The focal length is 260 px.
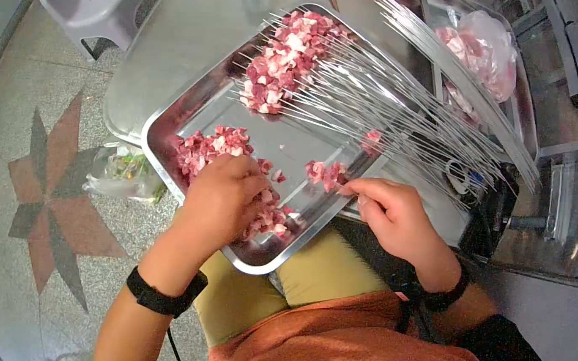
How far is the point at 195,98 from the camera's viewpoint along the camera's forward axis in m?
0.367

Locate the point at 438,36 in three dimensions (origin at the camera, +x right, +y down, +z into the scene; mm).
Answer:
(251, -230, 328)

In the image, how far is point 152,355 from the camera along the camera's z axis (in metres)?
0.201

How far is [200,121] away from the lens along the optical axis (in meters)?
0.358

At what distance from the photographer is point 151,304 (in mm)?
207

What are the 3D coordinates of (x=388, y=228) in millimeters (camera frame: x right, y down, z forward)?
(99, 49, 242)

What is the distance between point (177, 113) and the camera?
1.191ft

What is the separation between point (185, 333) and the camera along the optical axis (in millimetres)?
805

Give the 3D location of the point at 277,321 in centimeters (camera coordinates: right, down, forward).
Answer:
(-1.6, 23.2, 38.0)

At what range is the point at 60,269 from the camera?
833mm

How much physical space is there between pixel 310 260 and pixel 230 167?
23.8 cm

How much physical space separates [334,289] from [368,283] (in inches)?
2.24

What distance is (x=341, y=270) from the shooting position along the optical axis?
1.339 feet

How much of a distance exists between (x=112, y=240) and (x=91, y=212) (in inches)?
6.15

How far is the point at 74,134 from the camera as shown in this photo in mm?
875
